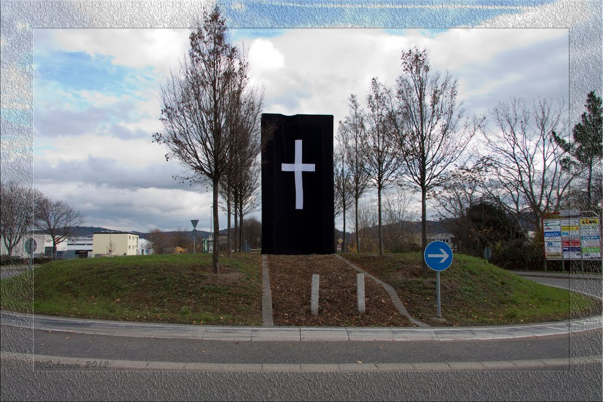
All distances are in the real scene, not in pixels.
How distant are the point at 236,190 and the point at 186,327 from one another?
559 inches

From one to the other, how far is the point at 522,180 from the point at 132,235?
219 ft

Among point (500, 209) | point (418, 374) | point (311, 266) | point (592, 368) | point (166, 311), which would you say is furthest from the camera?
point (500, 209)

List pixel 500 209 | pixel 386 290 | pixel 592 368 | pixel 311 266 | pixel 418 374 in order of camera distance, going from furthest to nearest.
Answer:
pixel 500 209 → pixel 311 266 → pixel 386 290 → pixel 418 374 → pixel 592 368

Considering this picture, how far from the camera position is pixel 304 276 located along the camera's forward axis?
13086mm

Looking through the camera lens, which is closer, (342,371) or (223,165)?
(342,371)

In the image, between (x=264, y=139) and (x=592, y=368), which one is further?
(x=264, y=139)

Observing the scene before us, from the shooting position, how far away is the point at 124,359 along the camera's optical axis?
536cm

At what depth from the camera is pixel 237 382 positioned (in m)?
3.92

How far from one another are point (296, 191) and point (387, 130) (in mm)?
9060

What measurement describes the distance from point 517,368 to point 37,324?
7886mm

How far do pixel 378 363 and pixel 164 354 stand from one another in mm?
3094

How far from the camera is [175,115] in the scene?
11141mm

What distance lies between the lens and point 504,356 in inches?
233

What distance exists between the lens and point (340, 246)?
4216 centimetres

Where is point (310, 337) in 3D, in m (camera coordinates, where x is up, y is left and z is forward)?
(-2.50, -0.17, 7.21)

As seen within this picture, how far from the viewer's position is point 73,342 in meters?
6.23

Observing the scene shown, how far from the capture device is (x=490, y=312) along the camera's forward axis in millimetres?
10258

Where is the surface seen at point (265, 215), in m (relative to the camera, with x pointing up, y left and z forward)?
(-0.26, 0.65, 7.20)

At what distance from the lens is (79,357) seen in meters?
5.25

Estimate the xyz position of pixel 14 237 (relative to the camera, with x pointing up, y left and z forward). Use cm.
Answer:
(-31, 243, 333)

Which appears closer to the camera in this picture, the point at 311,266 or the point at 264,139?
the point at 264,139

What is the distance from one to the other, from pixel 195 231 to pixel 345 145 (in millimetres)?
11228
